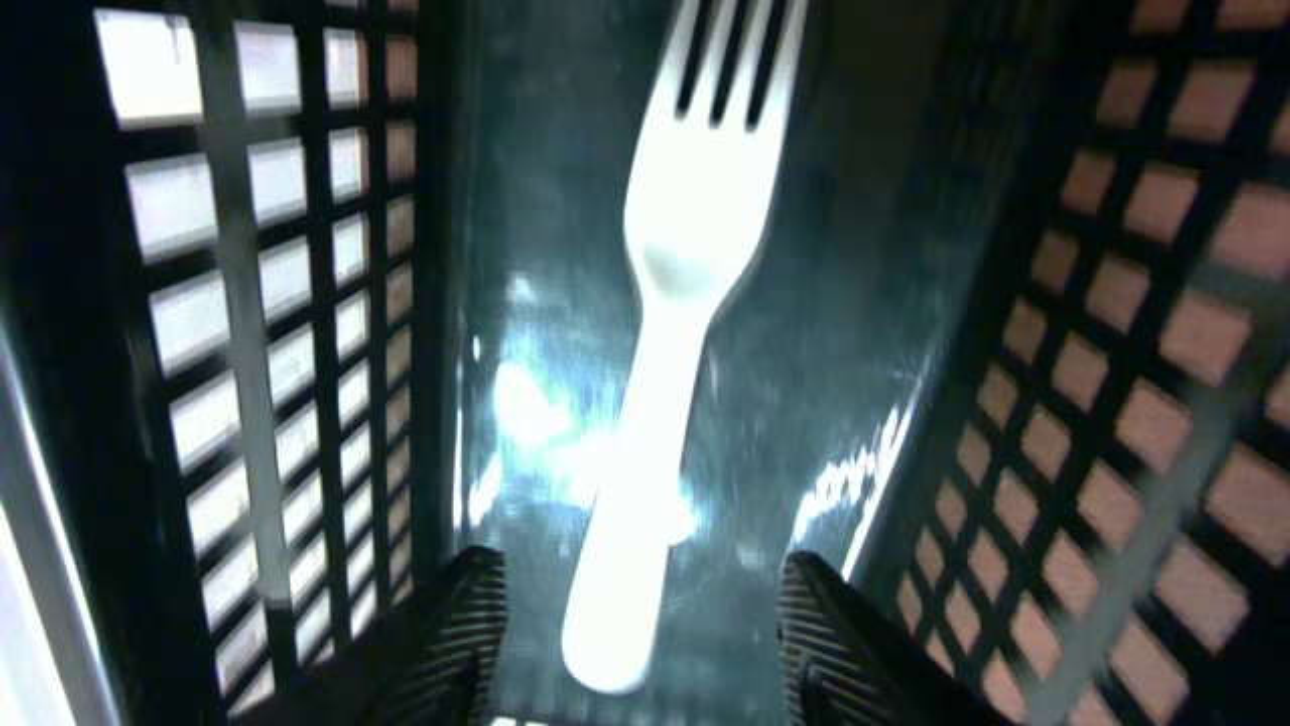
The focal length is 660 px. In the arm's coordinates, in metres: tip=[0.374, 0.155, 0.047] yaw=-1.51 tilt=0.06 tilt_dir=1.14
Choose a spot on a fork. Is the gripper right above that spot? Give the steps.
Fork: pixel (706, 164)
Where the gripper would land: (652, 437)
Error right in the image: about 0.009 m
Error up in the image: about 0.056 m
Image right, in the arm's axes = (cos(yaw), sin(yaw)) = (cos(-1.51), sin(-1.51)) = (0.061, -0.998)
Image up, in the arm's axes = (-sin(yaw), cos(yaw)) = (0.998, 0.061)
Move = error right * image right + error up * image up = 0.009 * (0.061, -0.998) + 0.056 * (0.998, 0.061) = (0.056, -0.006) m
Target = tip + move = (0.374, 0.155) + (0.056, -0.006) = (0.430, 0.149) m
Distance to move = sqrt(0.056^2 + (-0.006)^2) = 0.056 m
Lined up (within 0.02 m)? 0.056 >= 0.02, so no
